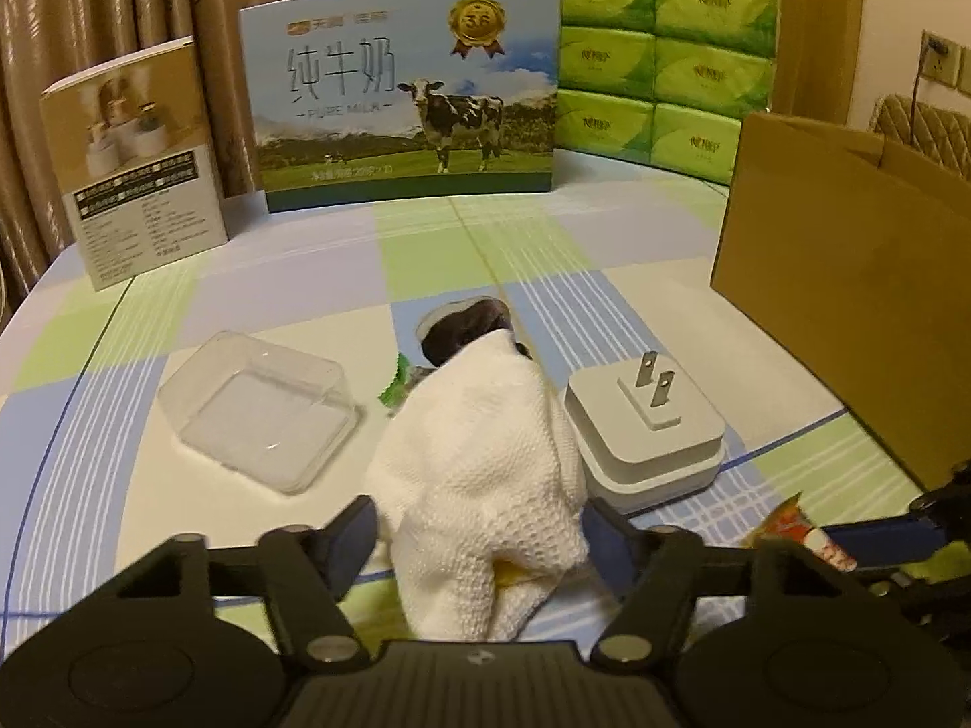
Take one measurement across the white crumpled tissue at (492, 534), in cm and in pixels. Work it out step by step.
Real span ≈ 9.5 cm
Opposite edges: (438, 369), (522, 625)
Span in pixels = √((522 - 438)² + (625 - 369)²) = 269 px
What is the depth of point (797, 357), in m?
0.26
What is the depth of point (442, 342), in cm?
21.5
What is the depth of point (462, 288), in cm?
32.0
